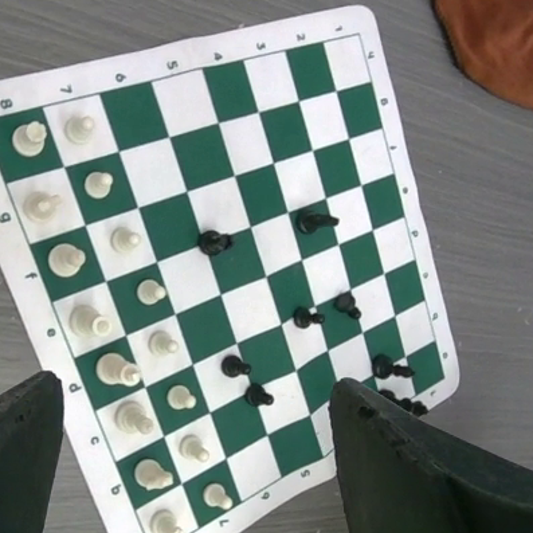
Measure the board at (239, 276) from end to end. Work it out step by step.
Actual span ≈ 33.7 cm
Endpoints: (149, 50), (322, 481)
Span in the image = √((322 - 149)² + (481 - 50)²) = 464 px
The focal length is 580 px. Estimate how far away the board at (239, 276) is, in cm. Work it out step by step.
Distance from the camera = focal length · actual span / span in the image = 580 · 33.7 / 464 = 42.1 cm
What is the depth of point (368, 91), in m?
0.456
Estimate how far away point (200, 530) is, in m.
0.409
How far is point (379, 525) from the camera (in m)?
0.107
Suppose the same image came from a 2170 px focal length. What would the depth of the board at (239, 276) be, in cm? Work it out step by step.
Distance from the camera = focal length · actual span / span in the image = 2170 · 33.7 / 464 = 157.6 cm
